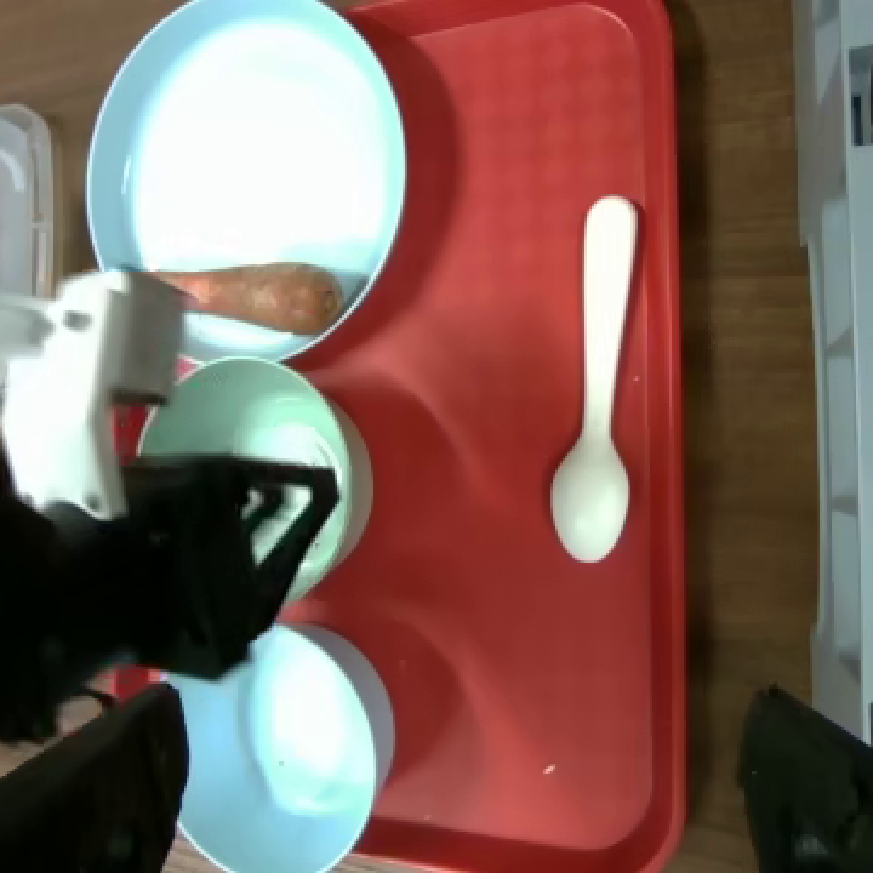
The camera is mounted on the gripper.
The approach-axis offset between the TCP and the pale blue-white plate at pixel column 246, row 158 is 367mm.
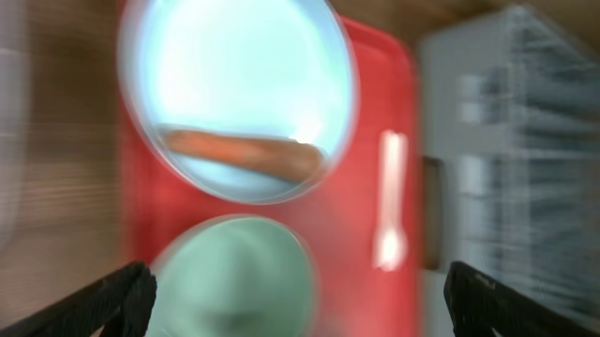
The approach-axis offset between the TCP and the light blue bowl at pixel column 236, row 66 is 181mm.
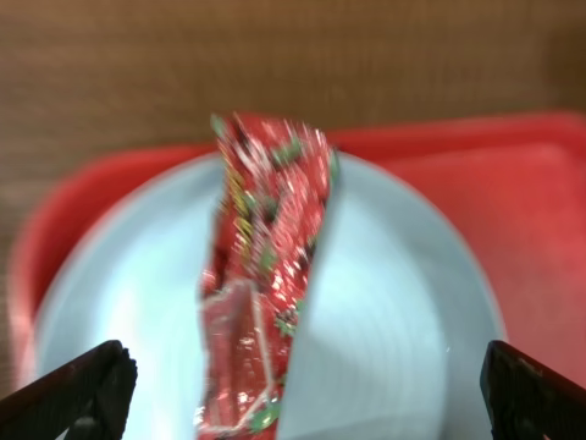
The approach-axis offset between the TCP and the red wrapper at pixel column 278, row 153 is 82mm.
